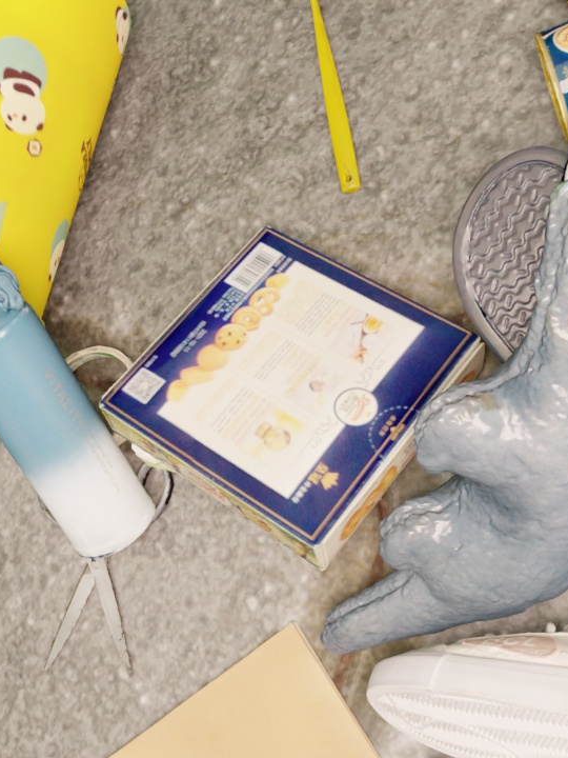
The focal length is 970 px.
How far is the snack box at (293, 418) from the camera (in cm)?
63.3
